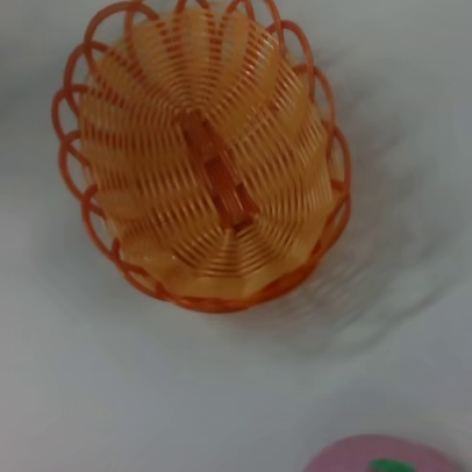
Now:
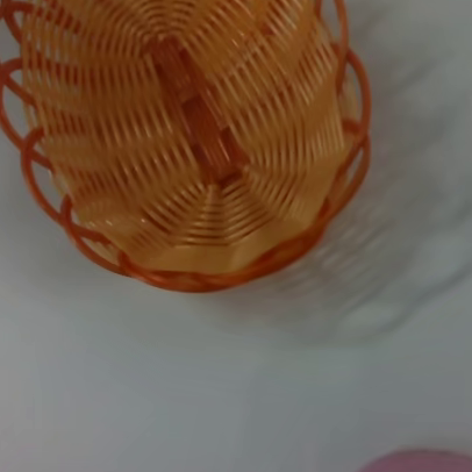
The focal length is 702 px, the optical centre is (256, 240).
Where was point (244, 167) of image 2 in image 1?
[255, 215]
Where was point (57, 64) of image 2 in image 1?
[106, 133]
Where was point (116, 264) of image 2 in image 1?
[154, 291]
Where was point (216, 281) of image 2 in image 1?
[232, 304]
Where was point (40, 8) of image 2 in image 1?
[93, 89]
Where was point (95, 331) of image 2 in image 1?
[135, 347]
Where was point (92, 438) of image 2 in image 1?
[132, 432]
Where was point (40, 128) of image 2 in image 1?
[94, 184]
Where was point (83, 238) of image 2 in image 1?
[129, 271]
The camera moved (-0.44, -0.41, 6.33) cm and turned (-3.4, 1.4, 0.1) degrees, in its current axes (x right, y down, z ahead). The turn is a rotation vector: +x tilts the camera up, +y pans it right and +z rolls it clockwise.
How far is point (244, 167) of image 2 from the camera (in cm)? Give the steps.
Same point in image 1: (255, 215)
Lens distortion: small
Corrected for the turn = (255, 215) rotated by (3.4, -1.4, -0.1) degrees = (238, 173)
Shift in x = 238 - 244 = -6 px, too small to triangulate
Depth ~ 26.4 cm
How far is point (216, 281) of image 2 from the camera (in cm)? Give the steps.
Same point in image 1: (232, 304)
Lens distortion: small
Corrected for the turn = (232, 304) rotated by (3.4, -1.4, -0.1) degrees = (215, 262)
Shift in y = 262 - 281 = -19 px
Pixels from centre = 262 - 240 = 22 px
Depth = (focal length * move down - pixels from centre * move ahead) / shift = (702 * (-0.41) - 22 * 6.33) / (-19) = (-287.82 - 139.26) / (-19) = -427.08 / (-19) = 22.5 cm
